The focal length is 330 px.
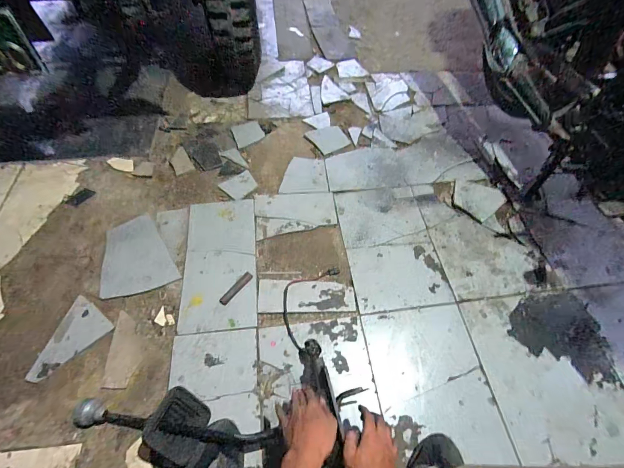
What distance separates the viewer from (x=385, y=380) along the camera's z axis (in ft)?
2.32

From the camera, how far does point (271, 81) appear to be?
125.2 cm

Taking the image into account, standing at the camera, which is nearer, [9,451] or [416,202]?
[9,451]

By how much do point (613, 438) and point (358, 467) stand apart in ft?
1.78

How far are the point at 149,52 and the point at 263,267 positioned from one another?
0.87 meters

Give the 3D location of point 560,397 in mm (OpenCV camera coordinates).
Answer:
(524, 344, 687)

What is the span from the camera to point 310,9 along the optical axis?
1.47 m

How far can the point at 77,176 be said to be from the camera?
96.3cm

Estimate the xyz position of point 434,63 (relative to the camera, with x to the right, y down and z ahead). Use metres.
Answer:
(0.508, -0.708, 1.349)

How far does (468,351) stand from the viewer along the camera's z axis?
2.438 ft

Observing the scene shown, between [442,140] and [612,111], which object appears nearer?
[612,111]

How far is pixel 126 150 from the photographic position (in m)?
1.03

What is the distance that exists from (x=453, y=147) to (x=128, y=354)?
109.7 cm

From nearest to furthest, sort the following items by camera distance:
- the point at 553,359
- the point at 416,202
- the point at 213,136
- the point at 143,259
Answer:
the point at 553,359, the point at 143,259, the point at 416,202, the point at 213,136

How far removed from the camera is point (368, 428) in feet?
1.79

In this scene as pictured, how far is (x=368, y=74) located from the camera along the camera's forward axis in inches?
51.27

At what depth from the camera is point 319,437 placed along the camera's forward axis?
49.8 centimetres

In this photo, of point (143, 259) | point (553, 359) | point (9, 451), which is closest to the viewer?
point (9, 451)

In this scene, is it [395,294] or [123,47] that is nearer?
[395,294]

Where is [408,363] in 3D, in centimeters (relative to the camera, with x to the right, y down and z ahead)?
(21.5, 29.0, 73.0)

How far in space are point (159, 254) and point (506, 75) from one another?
102.7 centimetres

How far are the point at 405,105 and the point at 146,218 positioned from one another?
3.151 feet

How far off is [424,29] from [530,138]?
734mm
